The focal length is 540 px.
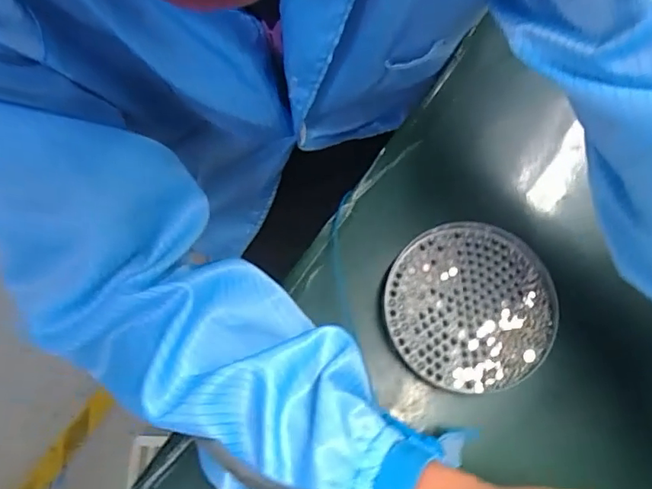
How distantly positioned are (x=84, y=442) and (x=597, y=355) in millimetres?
959

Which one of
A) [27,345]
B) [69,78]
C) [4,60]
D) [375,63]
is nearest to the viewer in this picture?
[4,60]

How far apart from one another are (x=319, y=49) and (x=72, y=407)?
1.258 m

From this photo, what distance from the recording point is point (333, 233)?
1.303ft

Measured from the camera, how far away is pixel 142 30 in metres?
0.291

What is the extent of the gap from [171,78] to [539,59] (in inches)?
7.88

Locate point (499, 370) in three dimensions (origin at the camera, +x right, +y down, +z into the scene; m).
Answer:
(0.115, 0.083, 0.355)

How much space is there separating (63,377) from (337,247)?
114.4cm

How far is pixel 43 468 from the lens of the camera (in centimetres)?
104.9

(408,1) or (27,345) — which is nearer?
(408,1)

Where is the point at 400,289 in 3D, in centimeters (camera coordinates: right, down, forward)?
(5.2, 3.1, 37.4)

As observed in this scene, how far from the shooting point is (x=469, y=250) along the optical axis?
381mm

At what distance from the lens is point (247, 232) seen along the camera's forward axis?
0.594 metres

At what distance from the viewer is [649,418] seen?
1.160ft

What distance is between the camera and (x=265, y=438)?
0.279 metres

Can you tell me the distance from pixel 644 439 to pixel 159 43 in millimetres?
387

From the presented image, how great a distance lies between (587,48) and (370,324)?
0.225 meters

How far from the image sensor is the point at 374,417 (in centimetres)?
28.4

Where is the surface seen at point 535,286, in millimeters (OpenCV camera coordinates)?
(145, 29, 370)

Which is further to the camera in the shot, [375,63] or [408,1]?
[375,63]

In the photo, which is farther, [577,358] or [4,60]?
[577,358]

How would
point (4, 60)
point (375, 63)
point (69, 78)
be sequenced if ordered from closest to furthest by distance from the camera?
point (4, 60) < point (69, 78) < point (375, 63)

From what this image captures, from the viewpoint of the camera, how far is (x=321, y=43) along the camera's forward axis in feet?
0.967
